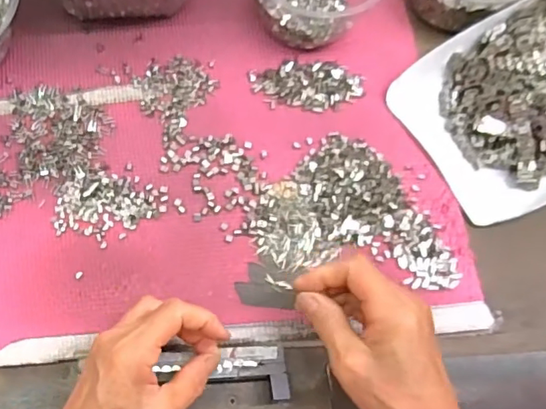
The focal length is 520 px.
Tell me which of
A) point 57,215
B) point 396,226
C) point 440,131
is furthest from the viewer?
point 440,131

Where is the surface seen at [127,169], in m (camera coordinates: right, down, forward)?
(-0.123, -0.030, 0.437)

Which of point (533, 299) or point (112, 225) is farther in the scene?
point (533, 299)

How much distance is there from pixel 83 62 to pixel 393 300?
0.336m

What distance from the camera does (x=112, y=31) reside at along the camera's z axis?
495 millimetres

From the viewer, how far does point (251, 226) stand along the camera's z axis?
1.430ft

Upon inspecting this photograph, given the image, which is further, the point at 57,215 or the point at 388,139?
the point at 388,139

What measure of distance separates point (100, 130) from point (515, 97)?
0.334 metres

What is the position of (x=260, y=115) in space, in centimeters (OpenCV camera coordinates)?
(-1.6, -7.4, 48.2)

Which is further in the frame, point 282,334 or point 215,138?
point 215,138

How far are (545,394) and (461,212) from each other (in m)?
0.150

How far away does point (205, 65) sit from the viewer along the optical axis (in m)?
0.495

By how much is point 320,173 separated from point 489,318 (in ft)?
0.554

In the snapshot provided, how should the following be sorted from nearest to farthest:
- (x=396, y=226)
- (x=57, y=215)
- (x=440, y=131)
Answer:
(x=57, y=215)
(x=396, y=226)
(x=440, y=131)

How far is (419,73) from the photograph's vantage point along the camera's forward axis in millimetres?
521

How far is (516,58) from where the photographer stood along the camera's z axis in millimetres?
508

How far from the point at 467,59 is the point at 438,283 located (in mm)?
198

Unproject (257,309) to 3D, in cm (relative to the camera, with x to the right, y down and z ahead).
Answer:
(-1.3, 8.3, 41.1)

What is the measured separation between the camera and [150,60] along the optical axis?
1.593ft

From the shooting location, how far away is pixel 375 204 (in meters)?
0.456

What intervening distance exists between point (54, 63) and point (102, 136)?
89 millimetres

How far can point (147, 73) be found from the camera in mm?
479

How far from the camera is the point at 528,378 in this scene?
0.433 meters
